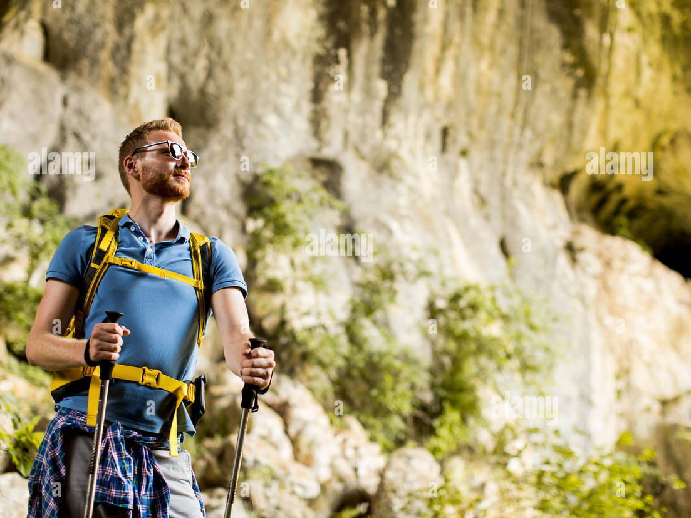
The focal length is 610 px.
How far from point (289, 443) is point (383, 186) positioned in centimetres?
392

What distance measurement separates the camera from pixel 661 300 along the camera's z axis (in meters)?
10.2

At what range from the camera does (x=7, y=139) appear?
5586 millimetres

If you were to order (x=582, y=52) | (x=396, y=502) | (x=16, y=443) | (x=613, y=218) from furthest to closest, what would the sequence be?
(x=613, y=218), (x=582, y=52), (x=396, y=502), (x=16, y=443)

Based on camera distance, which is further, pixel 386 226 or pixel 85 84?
pixel 386 226

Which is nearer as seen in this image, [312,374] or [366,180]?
[312,374]

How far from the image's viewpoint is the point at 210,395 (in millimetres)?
5346

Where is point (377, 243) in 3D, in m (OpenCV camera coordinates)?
(0.39, -0.19, 7.47)

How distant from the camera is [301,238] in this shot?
661 cm

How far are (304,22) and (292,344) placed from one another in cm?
424

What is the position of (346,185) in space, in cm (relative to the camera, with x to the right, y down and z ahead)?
(1, -92, 777)

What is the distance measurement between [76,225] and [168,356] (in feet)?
13.9

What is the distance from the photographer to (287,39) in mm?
7708

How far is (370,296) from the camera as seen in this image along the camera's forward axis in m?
6.88

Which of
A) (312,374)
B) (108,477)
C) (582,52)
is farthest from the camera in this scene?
(582,52)

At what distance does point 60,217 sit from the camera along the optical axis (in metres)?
5.44

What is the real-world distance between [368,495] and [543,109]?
7.33m

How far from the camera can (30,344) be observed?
164cm

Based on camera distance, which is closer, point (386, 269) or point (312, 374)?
point (312, 374)

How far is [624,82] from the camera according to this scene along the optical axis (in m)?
10.00

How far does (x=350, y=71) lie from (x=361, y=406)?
4.42 m

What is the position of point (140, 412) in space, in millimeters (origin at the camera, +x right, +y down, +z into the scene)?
(-572, 428, 1695)

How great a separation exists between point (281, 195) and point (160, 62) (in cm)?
207
